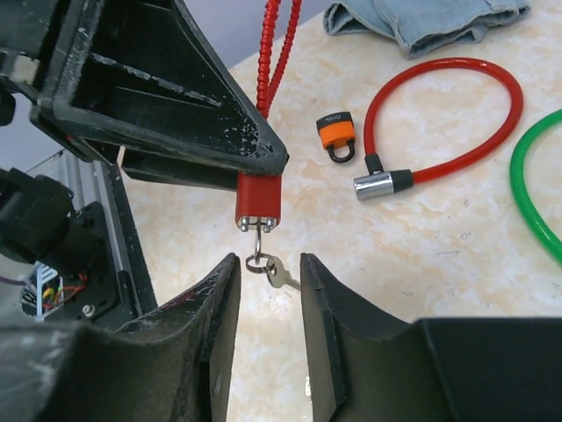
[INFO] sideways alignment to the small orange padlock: Right: 7.4 centimeters.
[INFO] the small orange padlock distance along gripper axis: 27.4 centimeters.
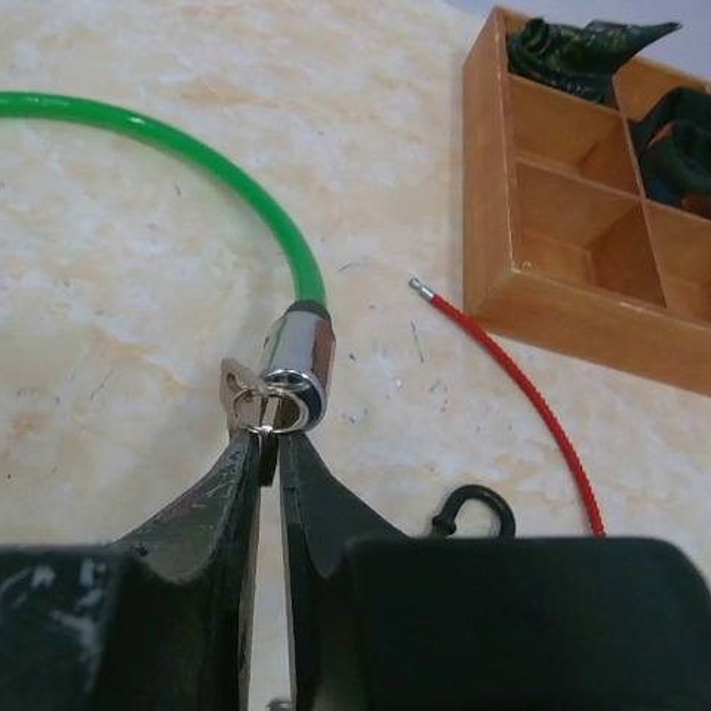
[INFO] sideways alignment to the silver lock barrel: Right: 0.6 centimeters.
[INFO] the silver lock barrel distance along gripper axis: 1.9 centimeters.
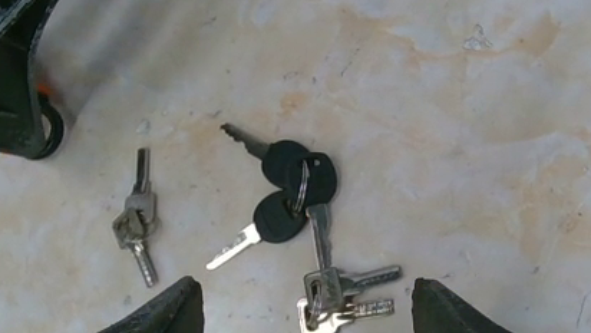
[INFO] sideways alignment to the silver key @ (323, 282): Right: 0.3 centimeters.
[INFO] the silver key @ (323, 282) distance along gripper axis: 5.1 centimeters.
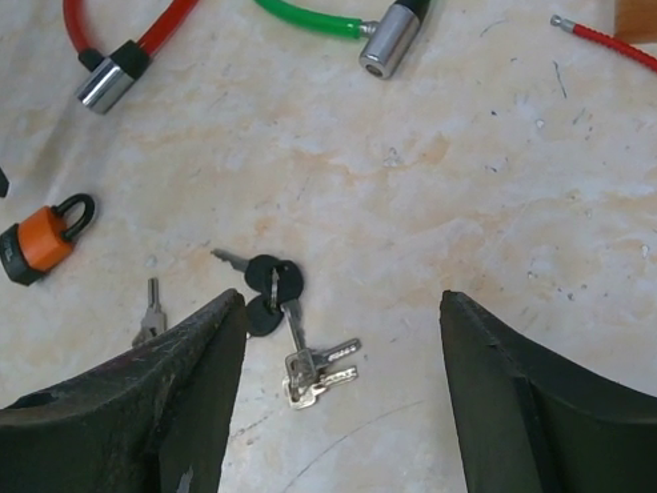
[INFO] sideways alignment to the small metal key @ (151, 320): Left: 12.5 centimeters.
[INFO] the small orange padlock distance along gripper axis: 14.0 centimeters.
